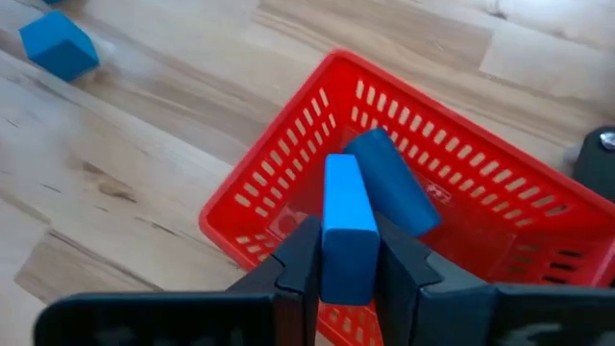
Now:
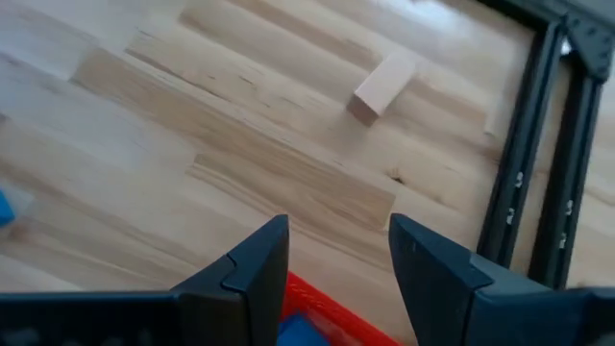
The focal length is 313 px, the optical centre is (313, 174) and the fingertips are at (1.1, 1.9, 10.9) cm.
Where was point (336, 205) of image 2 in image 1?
[416, 45]
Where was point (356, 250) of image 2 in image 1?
[440, 92]
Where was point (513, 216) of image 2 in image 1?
out of view
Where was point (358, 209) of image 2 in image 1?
[445, 48]
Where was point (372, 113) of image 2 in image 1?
out of view
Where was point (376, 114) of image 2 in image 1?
out of view
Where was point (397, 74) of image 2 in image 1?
out of view
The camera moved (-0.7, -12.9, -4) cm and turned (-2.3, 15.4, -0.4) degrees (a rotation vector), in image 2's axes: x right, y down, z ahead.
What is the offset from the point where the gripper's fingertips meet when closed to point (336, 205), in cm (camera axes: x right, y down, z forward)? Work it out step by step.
In image 1: (416, 45)
Lens distortion: small
With the camera's turn undone = (416, 45) rotated by (2.3, -15.4, 0.4) degrees = (330, 37)
Disparity in y = 37 - 205 = -168 px
Pixels from centre = 37 - 174 = -137 px
Depth = (focal length · move down - pixels from centre · move ahead) / disparity = (313 · (-12.9) - (-137) · (-4)) / (-168) = (-4037.7 - 548) / (-168) = -4585.7 / (-168) = 27.3 cm
Right of the camera = (x - centre x) · depth / focal length = (336 - 313) · 27.3 / 313 = 2.0 cm
Down from the camera = (y - centre y) · depth / focal length = (205 - 174) · 27.3 / 313 = 2.7 cm
From the fingertips = (right, down, depth) - fingertips = (2.0, 2.7, 27.3) - (1.1, 1.9, 10.9) = (0.9, 0.8, 16.4) cm
Between the fingers? no
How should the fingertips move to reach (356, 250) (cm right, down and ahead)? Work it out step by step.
In image 1: (440, 92)
Lens distortion: small
With the camera's turn undone = (440, 92) rotated by (2.3, -15.4, 0.4) degrees = (351, 85)
Disparity in y = 85 - 250 = -165 px
Pixels from centre = 85 - 174 = -89 px
Depth = (focal length · move down - pixels from centre · move ahead) / disparity = (313 · (-12.9) - (-89) · (-4)) / (-165) = (-4037.7 - 356) / (-165) = -4393.7 / (-165) = 26.6 cm
Right of the camera = (x - centre x) · depth / focal length = (356 - 313) · 26.6 / 313 = 3.7 cm
Down from the camera = (y - centre y) · depth / focal length = (250 - 174) · 26.6 / 313 = 6.5 cm
From the fingertips = (right, down, depth) - fingertips = (3.7, 6.5, 26.6) - (1.1, 1.9, 10.9) = (2.6, 4.6, 15.7) cm
Between the fingers? no
